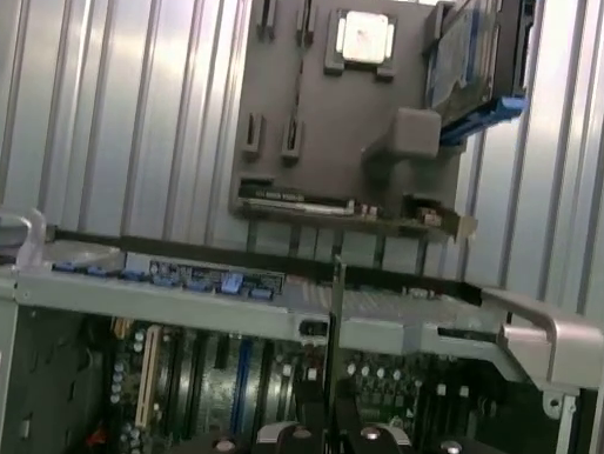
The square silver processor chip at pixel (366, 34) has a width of 4.8 centimetres.
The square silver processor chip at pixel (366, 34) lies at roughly 40.8 centimetres from the camera.
